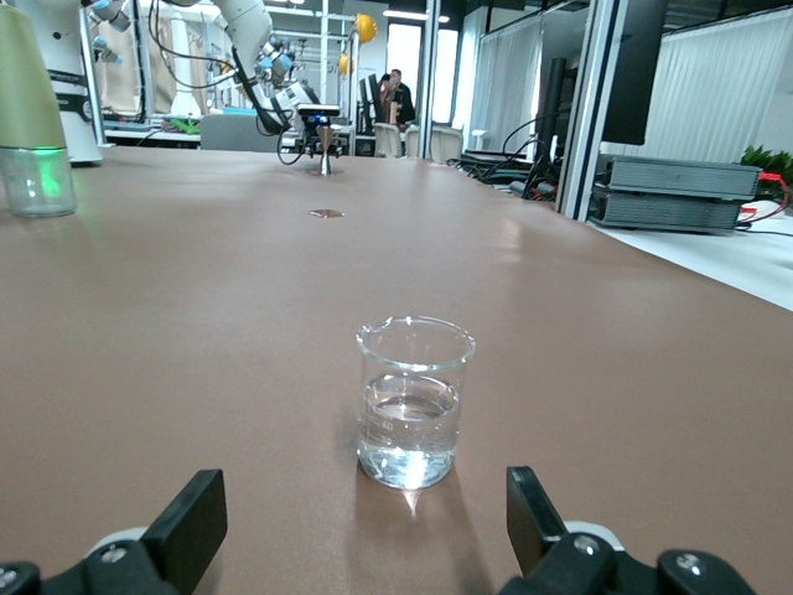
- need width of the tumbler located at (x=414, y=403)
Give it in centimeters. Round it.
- approx. 4 cm
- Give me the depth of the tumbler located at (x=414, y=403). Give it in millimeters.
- approx. 191 mm
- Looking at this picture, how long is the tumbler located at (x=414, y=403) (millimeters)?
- approx. 76 mm
